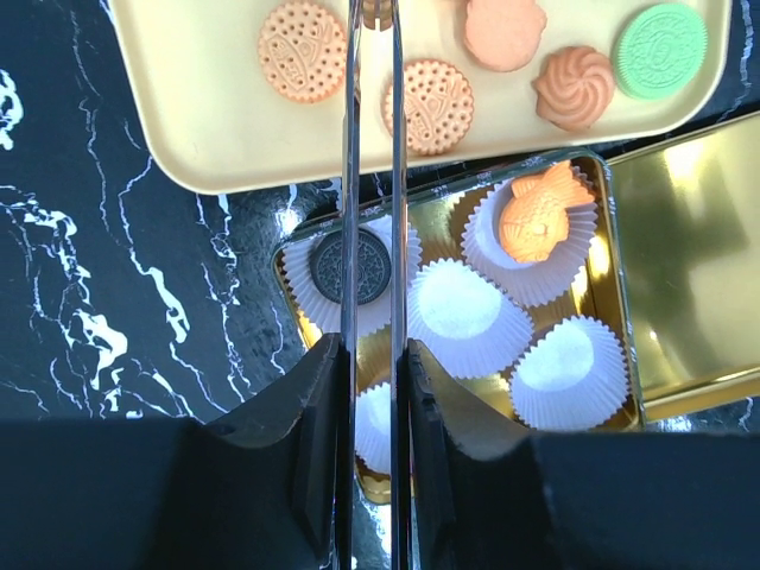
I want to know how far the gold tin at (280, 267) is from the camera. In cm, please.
Around 24.9 cm
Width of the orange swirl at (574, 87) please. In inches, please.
Around 1.6 in
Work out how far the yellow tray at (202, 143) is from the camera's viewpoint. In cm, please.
Around 26.2 cm
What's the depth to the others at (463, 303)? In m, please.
Around 0.272 m
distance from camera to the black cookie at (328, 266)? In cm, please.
Around 26.7 cm
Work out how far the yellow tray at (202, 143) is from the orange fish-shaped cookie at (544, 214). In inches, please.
Around 7.6 in
